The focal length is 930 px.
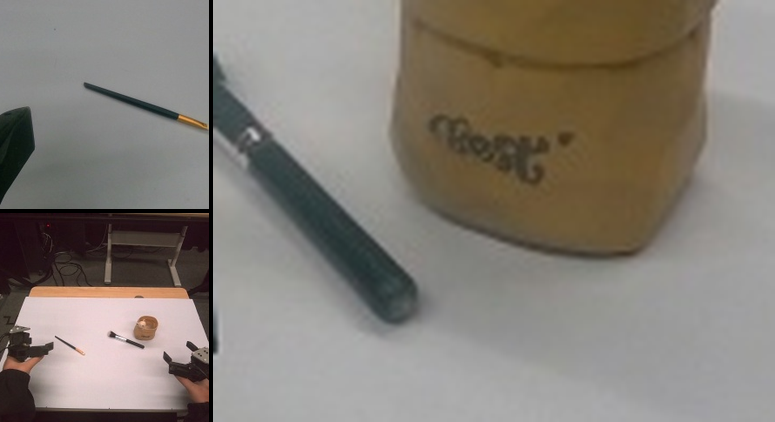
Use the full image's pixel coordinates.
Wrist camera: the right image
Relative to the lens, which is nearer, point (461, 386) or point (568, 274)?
point (461, 386)

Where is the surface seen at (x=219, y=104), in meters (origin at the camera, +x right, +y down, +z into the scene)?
(-0.082, -0.033, 0.284)

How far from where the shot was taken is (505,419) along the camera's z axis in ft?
0.664

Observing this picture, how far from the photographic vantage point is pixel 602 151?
0.703ft

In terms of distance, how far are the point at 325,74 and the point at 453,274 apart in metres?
0.113

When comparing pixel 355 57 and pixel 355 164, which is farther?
pixel 355 57

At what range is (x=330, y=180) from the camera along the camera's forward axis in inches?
10.69

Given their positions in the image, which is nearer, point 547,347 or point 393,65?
point 547,347

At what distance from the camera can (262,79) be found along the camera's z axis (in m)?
0.320

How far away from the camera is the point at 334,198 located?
0.265 m

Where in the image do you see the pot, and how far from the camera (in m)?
(559,61), 0.200 m

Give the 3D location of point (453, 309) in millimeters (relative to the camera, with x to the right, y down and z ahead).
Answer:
(-9, 23, 229)

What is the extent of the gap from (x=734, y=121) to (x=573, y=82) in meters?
0.102

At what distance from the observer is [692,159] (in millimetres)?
242

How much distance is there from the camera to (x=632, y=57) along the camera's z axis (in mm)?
200

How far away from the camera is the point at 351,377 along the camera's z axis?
214mm

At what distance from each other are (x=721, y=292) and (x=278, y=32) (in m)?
0.199
